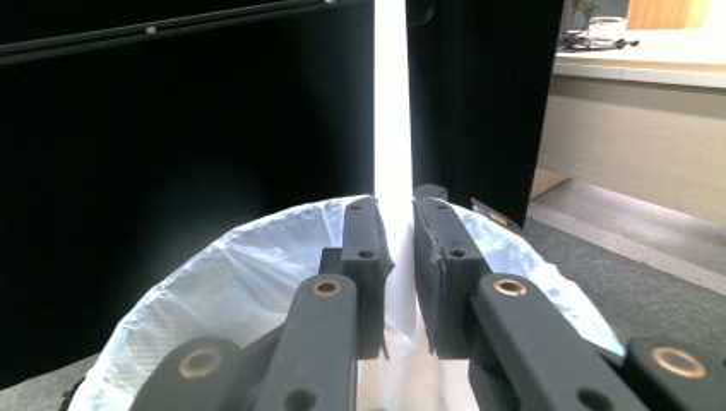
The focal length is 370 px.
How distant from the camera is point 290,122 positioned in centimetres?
130.5

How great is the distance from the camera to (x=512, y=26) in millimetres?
1270

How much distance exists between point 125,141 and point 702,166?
1.838 m

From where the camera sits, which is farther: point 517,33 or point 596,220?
point 596,220

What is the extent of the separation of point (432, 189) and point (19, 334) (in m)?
1.721

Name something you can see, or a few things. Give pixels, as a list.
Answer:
- tube [391,103]

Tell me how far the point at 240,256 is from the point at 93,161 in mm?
1007

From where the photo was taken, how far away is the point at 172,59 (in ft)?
3.396

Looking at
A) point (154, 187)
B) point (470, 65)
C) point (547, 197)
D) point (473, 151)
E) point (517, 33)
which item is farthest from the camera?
point (547, 197)

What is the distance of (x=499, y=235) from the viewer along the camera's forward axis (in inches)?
8.72

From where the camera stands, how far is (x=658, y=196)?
140.3 cm

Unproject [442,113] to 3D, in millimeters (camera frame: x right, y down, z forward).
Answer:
(364, -414, 1690)

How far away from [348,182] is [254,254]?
1.291m

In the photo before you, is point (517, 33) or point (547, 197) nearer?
point (517, 33)

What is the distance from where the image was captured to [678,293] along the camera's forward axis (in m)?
1.343

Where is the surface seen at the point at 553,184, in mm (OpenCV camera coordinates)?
(1087, -118, 2104)

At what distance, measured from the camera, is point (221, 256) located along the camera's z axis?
0.258m

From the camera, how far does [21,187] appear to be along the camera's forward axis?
0.956 metres
